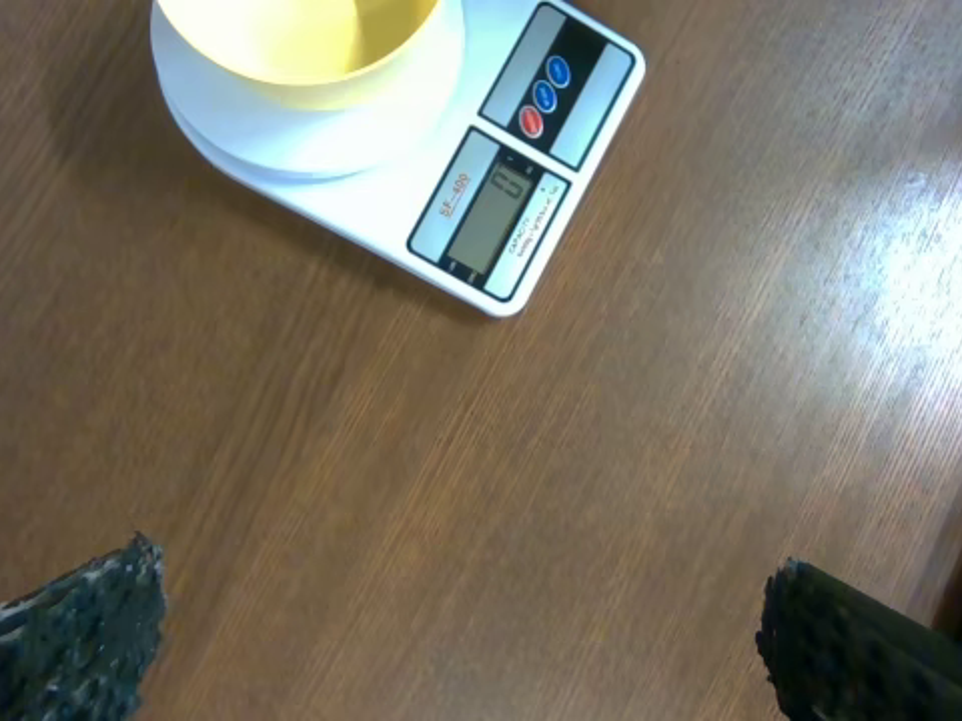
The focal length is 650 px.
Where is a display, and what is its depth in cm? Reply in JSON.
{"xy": [506, 191], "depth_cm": 30.8}
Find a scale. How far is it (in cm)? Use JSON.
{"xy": [443, 171], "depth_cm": 30.5}
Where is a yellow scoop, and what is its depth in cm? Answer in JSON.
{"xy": [319, 49], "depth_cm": 29.0}
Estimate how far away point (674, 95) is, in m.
0.34
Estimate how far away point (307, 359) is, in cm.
31.7
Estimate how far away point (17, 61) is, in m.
0.33
